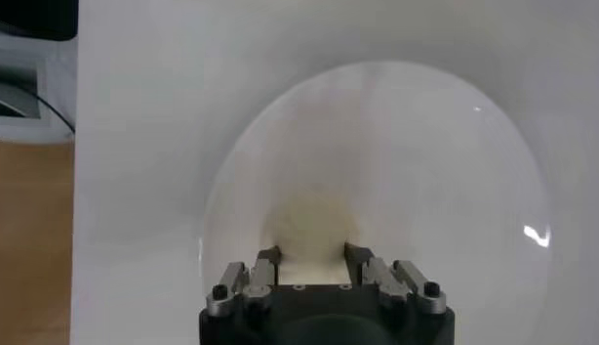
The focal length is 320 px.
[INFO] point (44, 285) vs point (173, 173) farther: point (44, 285)
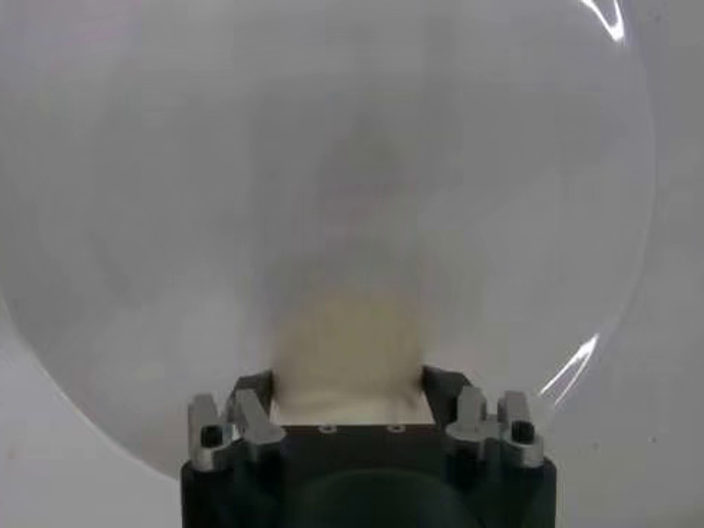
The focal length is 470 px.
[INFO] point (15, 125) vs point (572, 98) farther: point (572, 98)
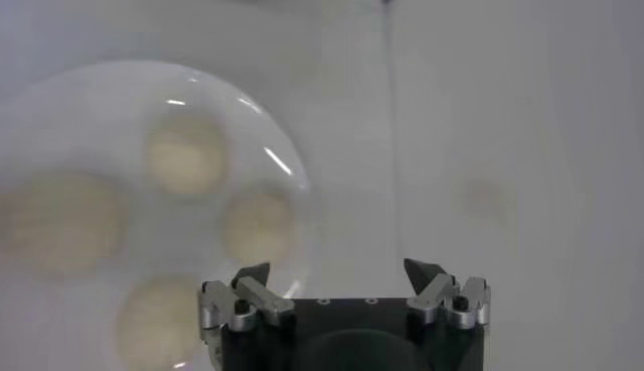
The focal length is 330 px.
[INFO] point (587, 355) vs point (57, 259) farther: point (587, 355)
